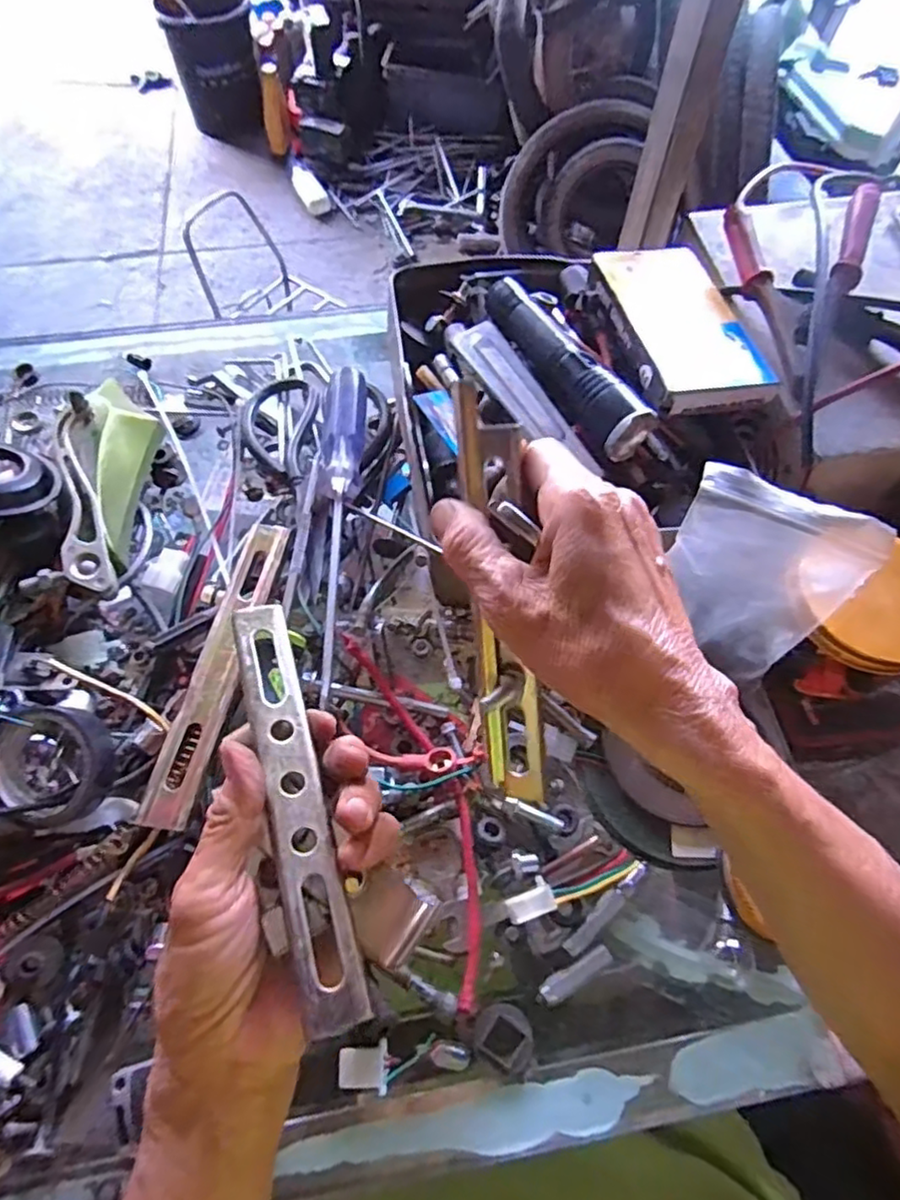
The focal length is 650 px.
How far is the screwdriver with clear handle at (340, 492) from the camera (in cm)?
38.7
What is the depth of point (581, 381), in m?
0.392
